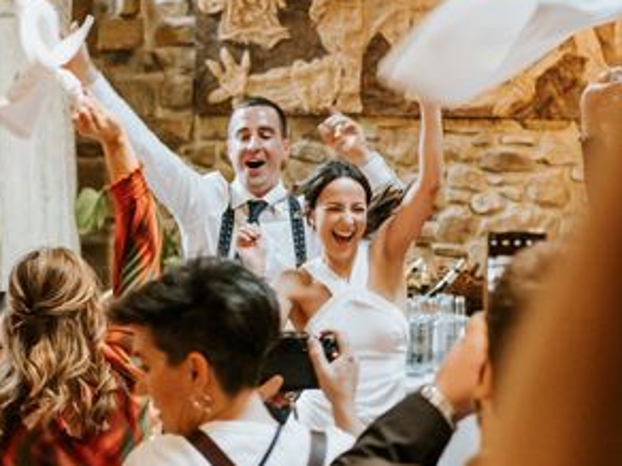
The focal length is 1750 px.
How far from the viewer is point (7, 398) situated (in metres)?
3.37

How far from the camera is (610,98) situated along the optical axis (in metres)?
2.99

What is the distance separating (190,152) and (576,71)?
1.75m

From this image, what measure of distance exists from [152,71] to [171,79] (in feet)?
0.32

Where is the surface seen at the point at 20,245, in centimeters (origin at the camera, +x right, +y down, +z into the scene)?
(-123, 5, 745)

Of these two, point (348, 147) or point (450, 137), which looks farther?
point (450, 137)

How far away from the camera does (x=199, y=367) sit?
2.92 metres

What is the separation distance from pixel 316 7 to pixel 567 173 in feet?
4.36

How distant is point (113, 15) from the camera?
7899 mm

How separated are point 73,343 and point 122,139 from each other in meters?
0.74

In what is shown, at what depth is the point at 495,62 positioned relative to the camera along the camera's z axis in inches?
43.5

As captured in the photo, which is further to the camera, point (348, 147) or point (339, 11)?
point (339, 11)

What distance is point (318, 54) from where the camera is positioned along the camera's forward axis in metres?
7.66

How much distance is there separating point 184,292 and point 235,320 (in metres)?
0.10

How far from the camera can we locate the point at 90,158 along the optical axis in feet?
26.2

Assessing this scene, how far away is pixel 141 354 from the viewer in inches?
118

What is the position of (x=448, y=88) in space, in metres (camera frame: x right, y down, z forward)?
(0.08, -0.09, 1.07)

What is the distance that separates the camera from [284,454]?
284 centimetres

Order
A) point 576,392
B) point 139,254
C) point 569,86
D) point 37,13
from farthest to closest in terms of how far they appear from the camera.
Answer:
1. point 569,86
2. point 37,13
3. point 139,254
4. point 576,392

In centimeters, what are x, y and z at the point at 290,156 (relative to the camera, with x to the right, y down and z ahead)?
(-9, -34, 774)

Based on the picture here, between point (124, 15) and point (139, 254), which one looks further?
point (124, 15)

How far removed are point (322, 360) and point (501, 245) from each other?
351 centimetres

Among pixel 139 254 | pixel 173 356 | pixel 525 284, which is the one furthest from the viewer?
pixel 139 254
